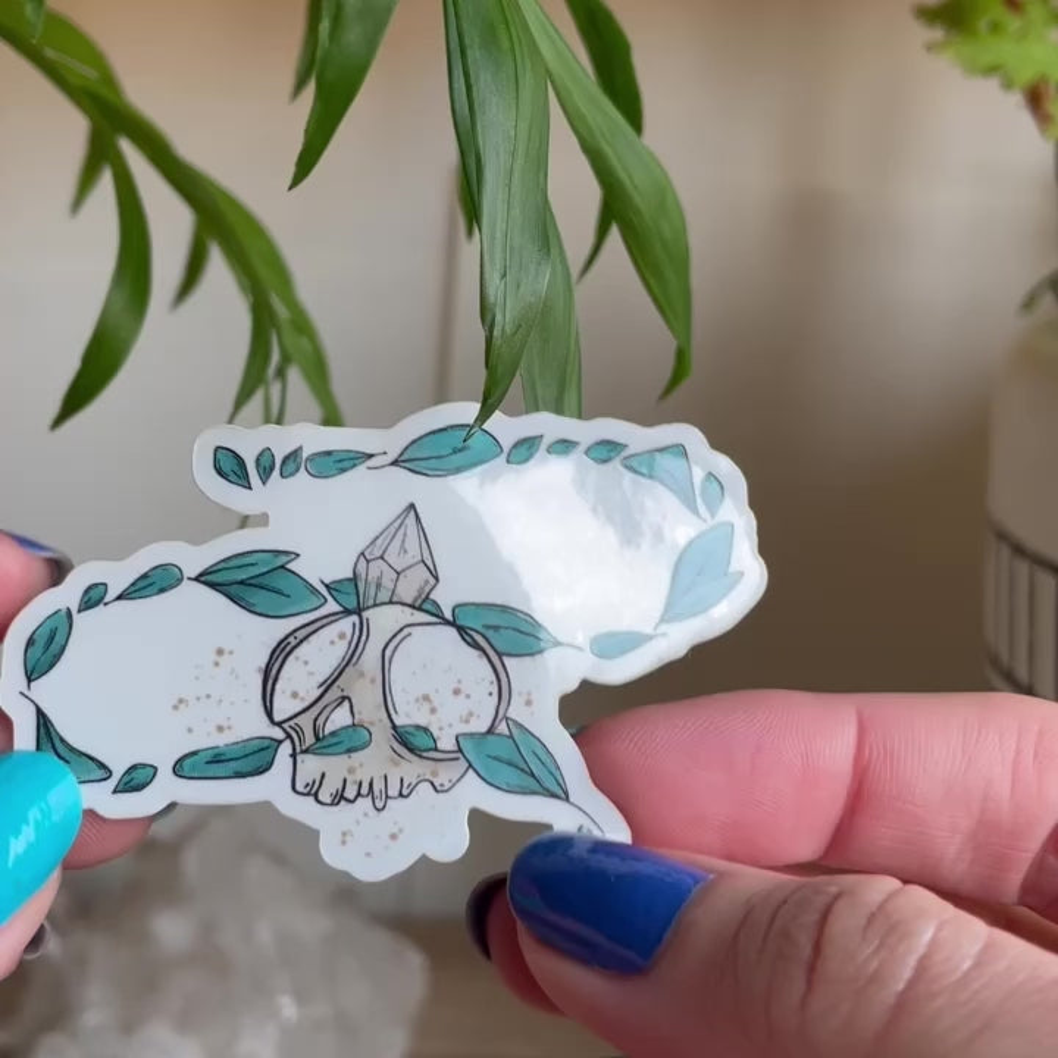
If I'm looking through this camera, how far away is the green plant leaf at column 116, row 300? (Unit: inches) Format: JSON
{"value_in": 10.1}

